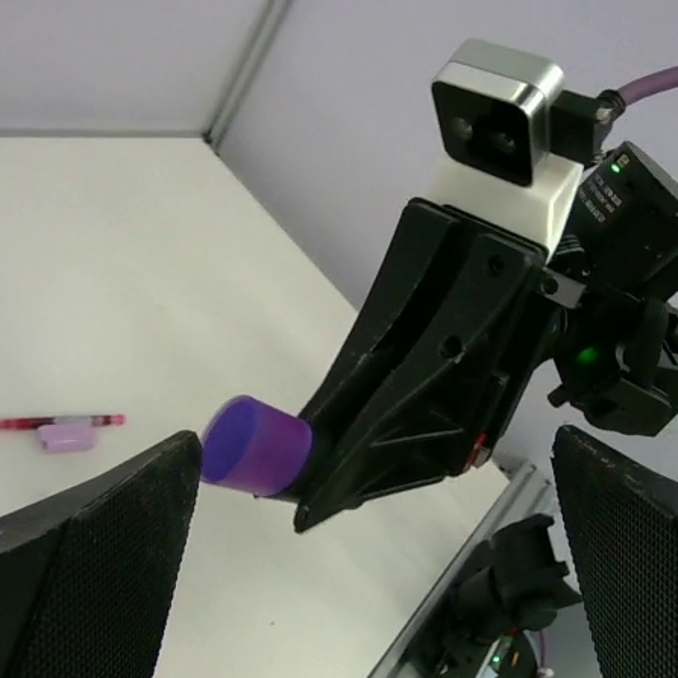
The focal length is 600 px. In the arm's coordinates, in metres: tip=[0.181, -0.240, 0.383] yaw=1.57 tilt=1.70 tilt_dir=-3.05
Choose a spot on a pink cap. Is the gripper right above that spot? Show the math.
Pink cap: at (64, 439)
Where the gripper would land: below the image
Offset right in the image ≈ -0.078 m
Offset up in the image ≈ 0.226 m
Image right, in the arm's axes = (cos(yaw), sin(yaw)) = (cos(1.57), sin(1.57)) = (0.001, 1.000)
Image up, in the arm's axes = (-sin(yaw), cos(yaw)) = (-1.000, 0.001)
Move = offset right × image right + offset up × image up = -0.078 × (0.001, 1.000) + 0.226 × (-1.000, 0.001) = (-0.226, -0.078) m
Target = tip + move = (0.181, -0.240) + (-0.226, -0.078) = (-0.045, -0.318) m
Length of the move = √((-0.226)² + (-0.078)²) = 0.239 m
Lined up (within 0.02 m)? 0.239 ≥ 0.02, so no
